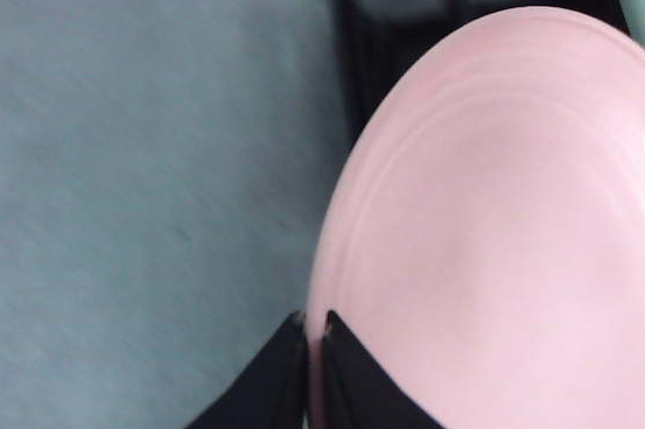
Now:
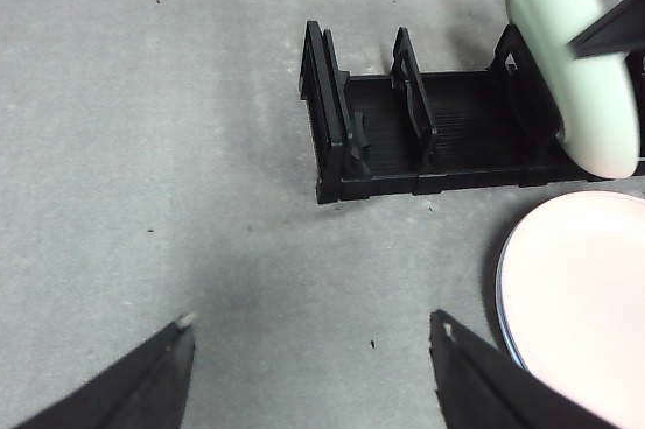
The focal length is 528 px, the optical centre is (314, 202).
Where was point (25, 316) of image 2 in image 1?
[87, 333]
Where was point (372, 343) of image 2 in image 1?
hidden
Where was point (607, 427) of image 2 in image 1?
on the gripper
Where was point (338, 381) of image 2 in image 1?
hidden
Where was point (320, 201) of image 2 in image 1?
hidden
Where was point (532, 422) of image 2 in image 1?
on the gripper
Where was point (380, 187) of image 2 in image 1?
hidden
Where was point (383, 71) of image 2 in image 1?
out of view
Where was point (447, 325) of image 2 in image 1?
on the gripper
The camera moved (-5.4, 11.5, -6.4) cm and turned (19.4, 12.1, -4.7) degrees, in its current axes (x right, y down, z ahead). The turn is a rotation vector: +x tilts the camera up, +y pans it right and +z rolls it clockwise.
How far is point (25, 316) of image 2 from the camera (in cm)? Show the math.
Match in image 1: (87, 333)
Lens distortion: small
Without the rotation = (87, 333) rotated by (-19.4, -12.1, 4.7) degrees = (-140, 555)
Shift in y = 555 − 316 = 239 px
Pixels from centre = 555 − 202 = 353 px
Depth = (focal length × move down − pixels from centre × move ahead) / shift = (528 × 11.5 − 353 × (-6.4)) / 239 = (6072 − (-2259.2)) / 239 = 8331.2 / 239 = 34.9 cm
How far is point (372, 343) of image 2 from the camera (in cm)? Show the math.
Match in image 1: hidden, so can't triangulate
Estimated depth ≈ 36.4 cm
